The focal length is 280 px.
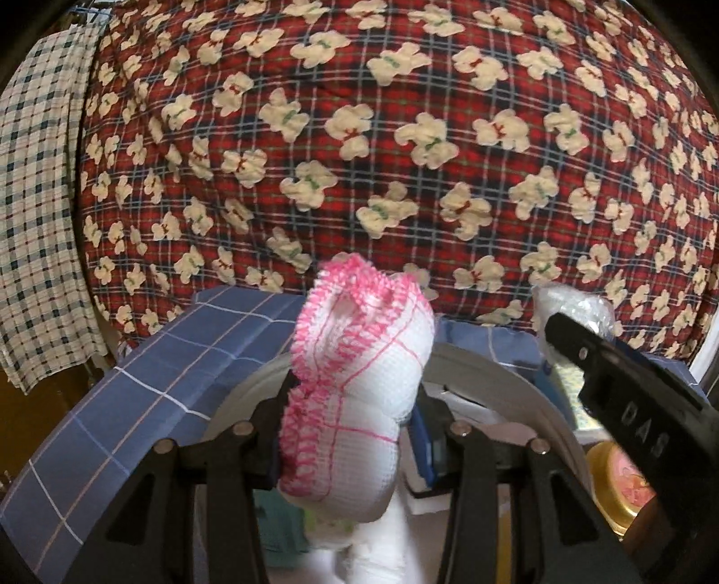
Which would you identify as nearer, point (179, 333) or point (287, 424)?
point (287, 424)

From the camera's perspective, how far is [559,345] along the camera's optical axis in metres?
0.110

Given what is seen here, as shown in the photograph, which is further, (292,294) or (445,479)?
(292,294)

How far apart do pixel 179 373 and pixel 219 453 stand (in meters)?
0.256

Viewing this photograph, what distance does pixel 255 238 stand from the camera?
1.364 feet

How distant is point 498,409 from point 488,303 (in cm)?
19.7

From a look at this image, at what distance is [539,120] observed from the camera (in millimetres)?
229

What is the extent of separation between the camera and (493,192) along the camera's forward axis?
0.969ft

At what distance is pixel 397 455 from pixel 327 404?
30mm

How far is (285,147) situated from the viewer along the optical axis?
316 mm

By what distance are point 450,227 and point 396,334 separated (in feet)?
0.945

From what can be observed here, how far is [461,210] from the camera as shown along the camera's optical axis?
1.040ft

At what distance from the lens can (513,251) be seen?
13.03 inches

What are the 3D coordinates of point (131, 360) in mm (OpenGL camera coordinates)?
(-281, -67, -264)

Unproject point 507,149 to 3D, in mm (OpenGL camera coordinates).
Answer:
(194, 197, -260)

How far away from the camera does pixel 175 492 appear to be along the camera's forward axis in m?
0.049

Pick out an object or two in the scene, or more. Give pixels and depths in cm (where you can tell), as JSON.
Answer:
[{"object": "red bear-print blanket", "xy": [360, 135], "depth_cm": 29.3}, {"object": "bag", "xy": [580, 310], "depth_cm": 12.1}, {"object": "gold-rimmed round tin", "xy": [616, 485]}, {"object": "round metal basin", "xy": [530, 395], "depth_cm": 19.3}]

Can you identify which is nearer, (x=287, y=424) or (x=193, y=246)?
(x=287, y=424)
